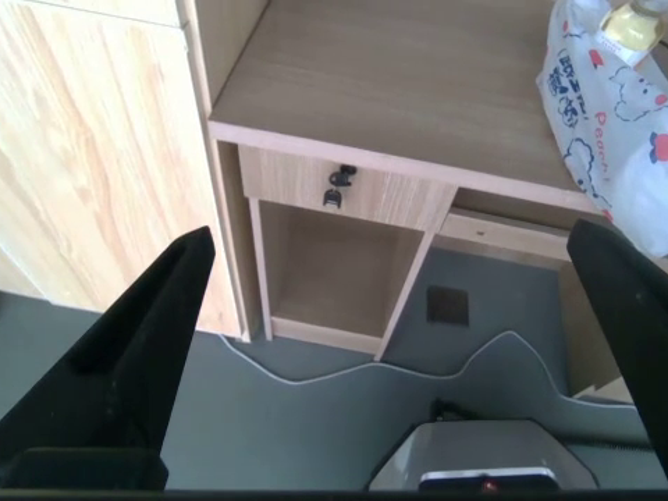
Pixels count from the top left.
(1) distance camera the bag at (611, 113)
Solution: about 451 mm
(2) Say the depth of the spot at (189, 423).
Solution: about 988 mm
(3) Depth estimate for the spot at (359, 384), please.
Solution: about 1059 mm
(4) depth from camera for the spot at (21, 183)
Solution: about 689 mm
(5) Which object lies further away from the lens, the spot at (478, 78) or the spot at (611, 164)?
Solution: the spot at (478, 78)
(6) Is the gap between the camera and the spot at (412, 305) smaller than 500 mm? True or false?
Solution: false
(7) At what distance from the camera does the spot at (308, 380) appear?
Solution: about 1059 mm
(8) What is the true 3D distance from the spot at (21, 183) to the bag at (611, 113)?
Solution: about 795 mm
